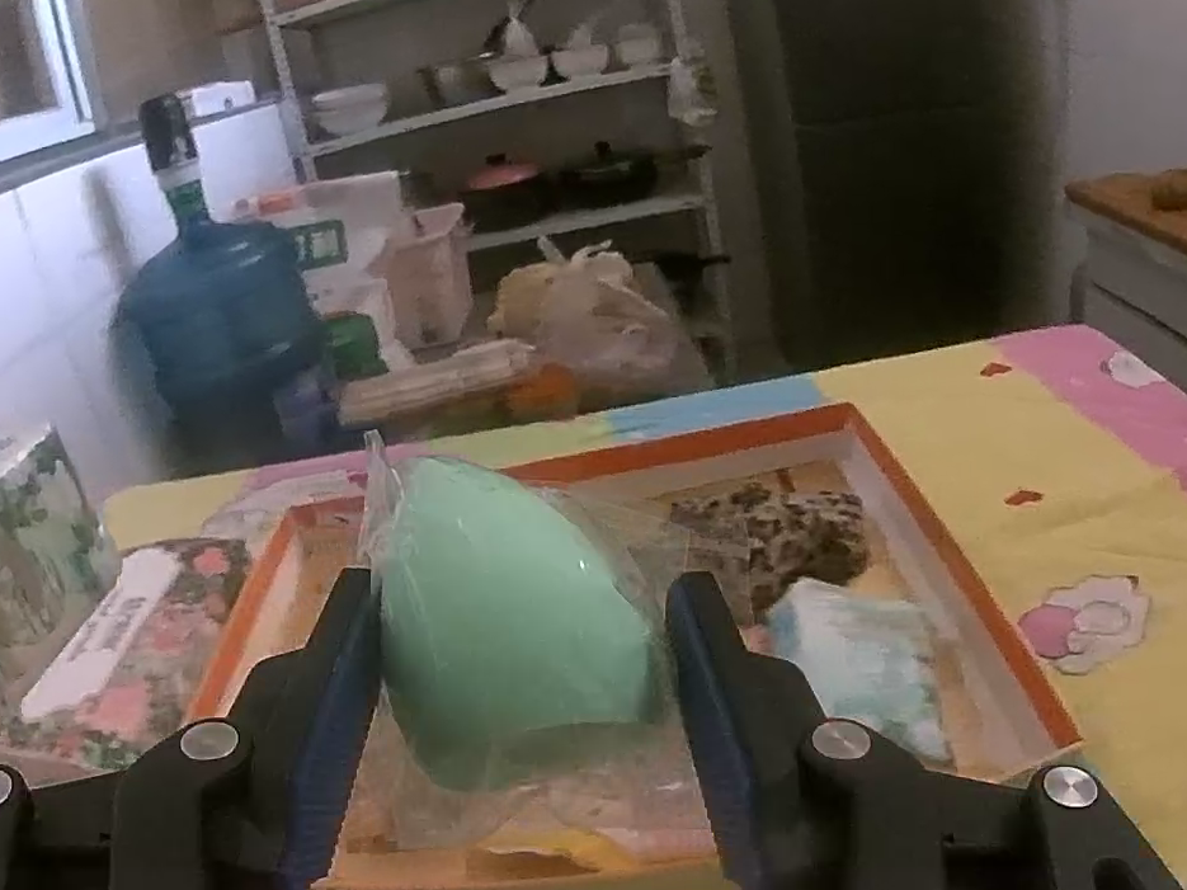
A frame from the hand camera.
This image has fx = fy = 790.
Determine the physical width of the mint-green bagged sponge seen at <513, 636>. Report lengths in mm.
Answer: The mint-green bagged sponge seen at <513, 636>: about 37 mm.
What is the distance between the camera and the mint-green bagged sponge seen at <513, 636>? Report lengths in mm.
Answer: Approximately 100 mm.
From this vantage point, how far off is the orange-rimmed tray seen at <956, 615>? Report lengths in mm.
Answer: 254 mm from the camera.
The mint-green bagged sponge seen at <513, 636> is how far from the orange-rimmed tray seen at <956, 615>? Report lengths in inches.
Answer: Straight line: 9.0 in.
